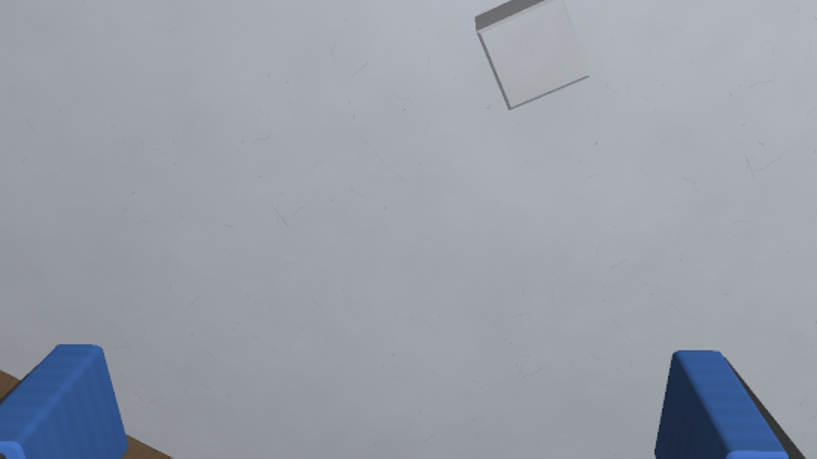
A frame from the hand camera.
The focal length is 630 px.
### Question for the scene: gripper goes 10 in ahead in its facing direction — is the cube at (531, 45) still beyond it?
no

### Along the approach axis only, how far from the fingertips to the spot at pixel (43, 142)? Round it. Reply in plain English.
In the gripper's forward direction, the gap from the tips to the spot at pixel (43, 142) measures 9 in.

### Which way to the cube at (531, 45) from the tool tip, left or right? Reply in plain English.
In the photo, the cube at (531, 45) is found to the right of the gripper.

### how far is the cube at (531, 45) off the gripper line vertically in the hand cam
Round it. Reply in plain English.
Relative to where the jaws point in the wrist view, the cube at (531, 45) is 1 in up.

### Looking at the gripper, is the spot at pixel (509, 367) off to its left or its right? Reply in plain English.
Compared with the jaws, the spot at pixel (509, 367) is off to the right.

### The spot at pixel (43, 142) sideways from the fingers: how far? Round it. Reply in plain English.
To be in line with the spot at pixel (43, 142), the fingertips should slide 8 in to the left.

### What is the fingertip distance to the spot at pixel (412, 11)? Round it. Reply in plain English.
From the fingertips, the distance to the spot at pixel (412, 11) comes to 9 in.

### Camera distance of the spot at pixel (509, 367)? Round it. Reply in plain English.
The distance between the lens and the spot at pixel (509, 367) is 16 in.

